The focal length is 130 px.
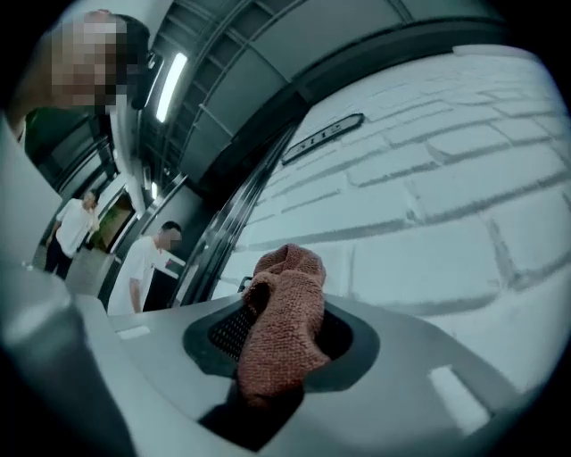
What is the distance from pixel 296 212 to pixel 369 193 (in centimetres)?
10.8

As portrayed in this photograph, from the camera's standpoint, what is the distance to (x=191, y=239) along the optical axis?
5.711 feet

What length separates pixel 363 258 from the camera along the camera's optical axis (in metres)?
0.106

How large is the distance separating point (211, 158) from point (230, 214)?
244.7cm

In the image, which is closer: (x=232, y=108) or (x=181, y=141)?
(x=232, y=108)

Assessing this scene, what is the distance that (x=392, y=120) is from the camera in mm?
187

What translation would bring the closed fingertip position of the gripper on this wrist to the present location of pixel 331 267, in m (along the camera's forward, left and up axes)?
(0.015, -0.050, 0.015)

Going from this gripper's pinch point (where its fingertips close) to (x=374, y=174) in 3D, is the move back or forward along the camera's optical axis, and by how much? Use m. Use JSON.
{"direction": "forward", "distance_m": 0.043}

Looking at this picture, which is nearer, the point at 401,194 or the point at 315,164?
the point at 401,194

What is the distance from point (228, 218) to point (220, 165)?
2480mm

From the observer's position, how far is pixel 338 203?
16.4 cm

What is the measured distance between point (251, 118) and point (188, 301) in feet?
7.040

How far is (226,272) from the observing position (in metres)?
0.238

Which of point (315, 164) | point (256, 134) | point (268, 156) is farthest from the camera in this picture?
point (256, 134)

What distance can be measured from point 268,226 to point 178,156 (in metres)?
3.727

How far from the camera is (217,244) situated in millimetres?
263

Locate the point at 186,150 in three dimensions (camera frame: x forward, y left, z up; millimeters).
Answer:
(1995, 1847, 1440)

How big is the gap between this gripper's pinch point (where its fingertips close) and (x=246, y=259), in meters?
0.129

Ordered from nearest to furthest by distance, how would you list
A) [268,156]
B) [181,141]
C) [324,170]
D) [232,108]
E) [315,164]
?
1. [324,170]
2. [315,164]
3. [268,156]
4. [232,108]
5. [181,141]

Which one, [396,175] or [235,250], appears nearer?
[396,175]

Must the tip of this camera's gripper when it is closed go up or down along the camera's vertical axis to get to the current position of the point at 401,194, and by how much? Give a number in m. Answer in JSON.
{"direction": "up", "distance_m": 0.087}

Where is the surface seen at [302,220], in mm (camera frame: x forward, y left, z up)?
(188, -24, 9)

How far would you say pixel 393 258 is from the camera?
89mm

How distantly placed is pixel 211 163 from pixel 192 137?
59.0 cm

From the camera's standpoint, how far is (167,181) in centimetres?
288.1

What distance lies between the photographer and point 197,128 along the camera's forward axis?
1.602 meters

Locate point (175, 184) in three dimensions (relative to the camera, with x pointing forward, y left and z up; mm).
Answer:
(1705, 1714, 667)
